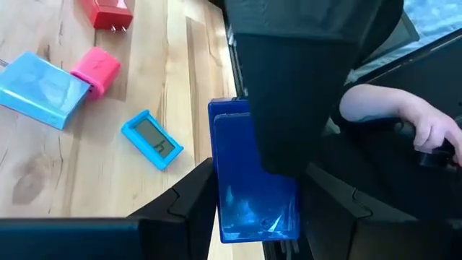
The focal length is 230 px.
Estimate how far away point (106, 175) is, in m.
0.224
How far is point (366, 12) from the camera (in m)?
0.047
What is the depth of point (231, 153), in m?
0.090
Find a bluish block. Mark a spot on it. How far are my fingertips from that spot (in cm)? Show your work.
Where the fingertips would meet: pixel (254, 172), depth ≈ 11.0 cm
Bluish block: pixel (42, 91), depth ≈ 19.5 cm
Ahead = object depth - fingertip depth = 19.5 - 11.0 = 8.5 cm
Right of the fingertips ≈ -17.1 cm
Down from the fingertips ≈ -5.3 cm
Straight-line distance = sqrt(ahead^2 + right^2 + down^2) = sqrt(8.5^2 + (-17.1)^2 + (-5.3)^2) = 19.8 cm
